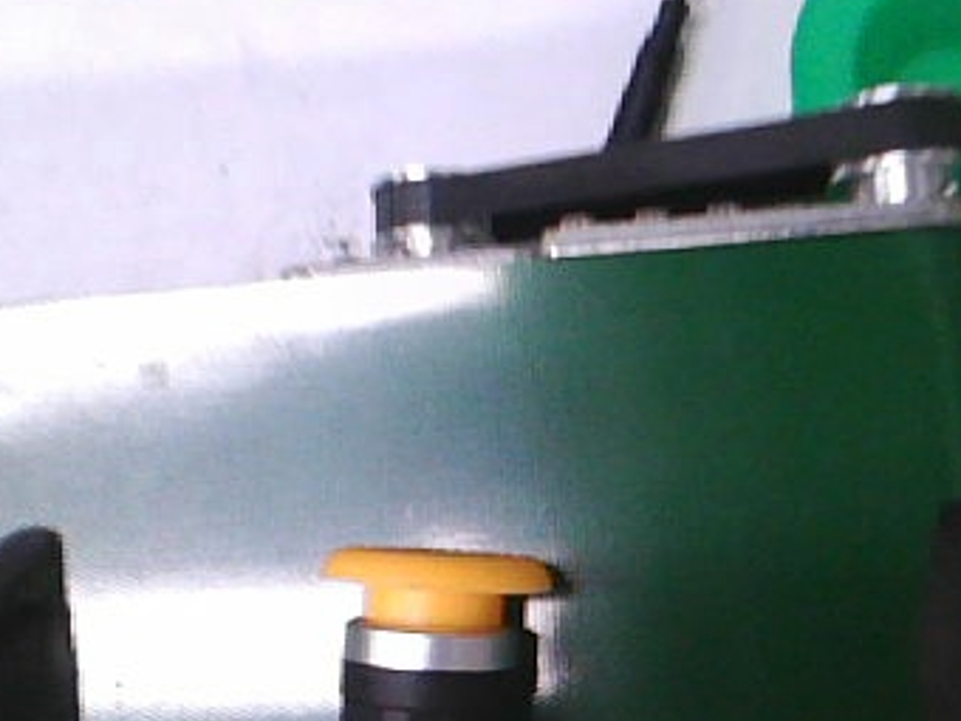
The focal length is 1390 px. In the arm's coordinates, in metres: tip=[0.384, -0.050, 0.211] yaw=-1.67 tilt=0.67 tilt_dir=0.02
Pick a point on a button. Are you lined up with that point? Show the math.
Button: at (436, 716)
Going straight down, the gripper lands at: (596, 658)
Gap right in the picture ≈ -0.024 m
Gap up in the picture ≈ -0.008 m
Picture right, in the arm's axes = (cos(yaw), sin(yaw)) = (cos(-1.67), sin(-1.67)) = (-0.099, -0.995)
Picture up, in the arm's axes = (-sin(yaw), cos(yaw)) = (0.995, -0.099)
Move = gap right × picture right + gap up × picture up = -0.024 × (-0.099, -0.995) + (-0.008) × (0.995, -0.099) = (-0.006, 0.025) m
Target = tip + move = (0.384, -0.050) + (-0.006, 0.025) = (0.378, -0.025) m
Distance to move = √((-0.006)² + 0.025²) = 0.026 m
Lined up (within 0.02 m)? 0.026 ≥ 0.02, so no
